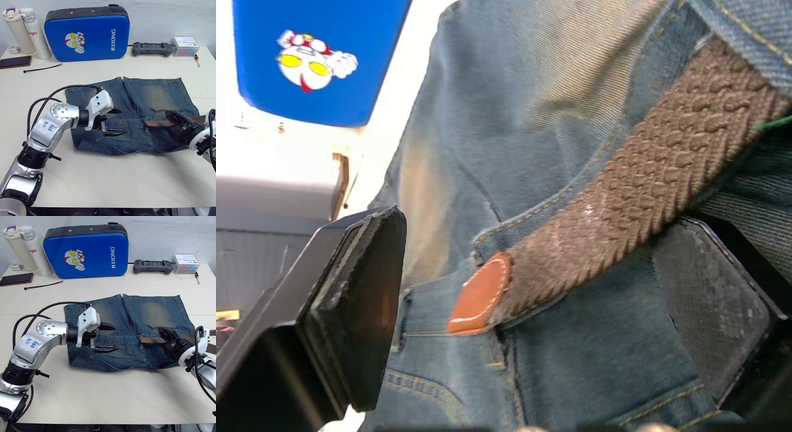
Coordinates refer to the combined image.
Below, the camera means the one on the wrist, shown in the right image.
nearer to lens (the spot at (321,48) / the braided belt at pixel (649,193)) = braided belt at pixel (649,193)
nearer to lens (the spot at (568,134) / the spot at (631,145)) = spot at (631,145)
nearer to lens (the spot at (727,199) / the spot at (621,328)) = spot at (727,199)
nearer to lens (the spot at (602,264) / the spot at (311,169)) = spot at (602,264)
